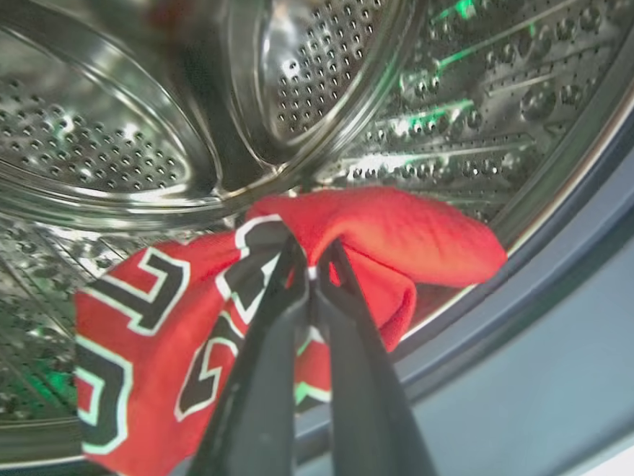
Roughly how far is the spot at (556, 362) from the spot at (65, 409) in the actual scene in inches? Approximately 9.5 inches.
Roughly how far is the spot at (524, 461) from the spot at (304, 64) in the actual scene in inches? Approximately 14.7 inches.
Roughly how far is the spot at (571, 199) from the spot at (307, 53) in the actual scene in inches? Approximately 11.6 inches.
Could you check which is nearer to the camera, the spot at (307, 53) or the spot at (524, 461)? The spot at (524, 461).
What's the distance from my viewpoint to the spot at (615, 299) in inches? Approximately 6.1 inches.
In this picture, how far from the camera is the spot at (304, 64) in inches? Approximately 14.7 inches.
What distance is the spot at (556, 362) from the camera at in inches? Approximately 6.7 inches.
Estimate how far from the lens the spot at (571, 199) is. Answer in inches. Approximately 7.3 inches.
